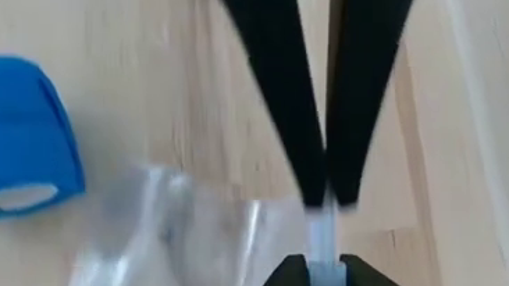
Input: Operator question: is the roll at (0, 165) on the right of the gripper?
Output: no
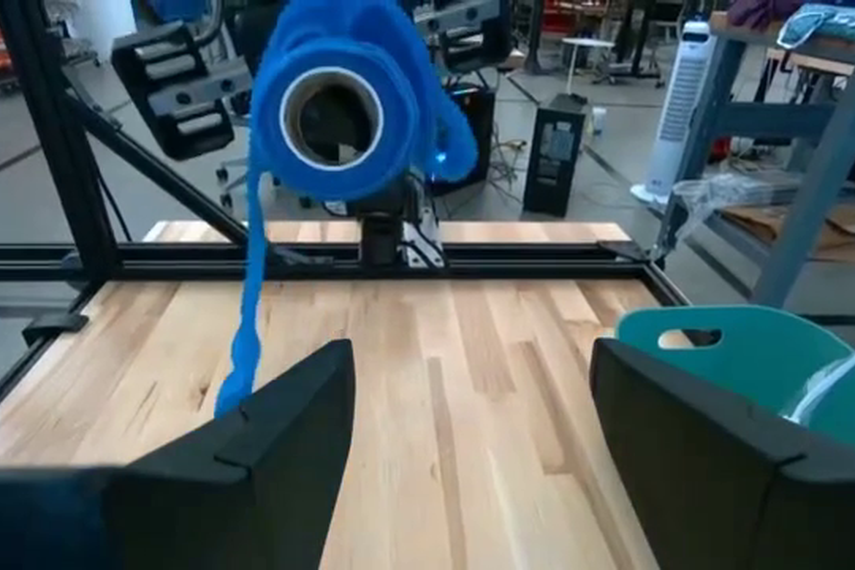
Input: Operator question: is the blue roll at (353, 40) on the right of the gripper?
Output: no
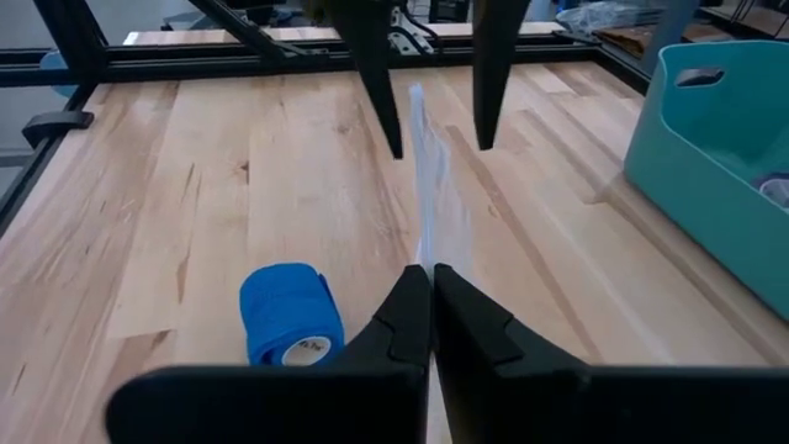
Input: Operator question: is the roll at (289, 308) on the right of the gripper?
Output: no
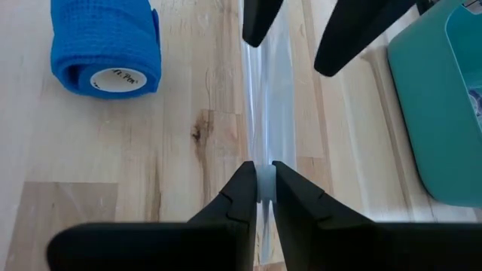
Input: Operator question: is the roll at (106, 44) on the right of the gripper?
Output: no
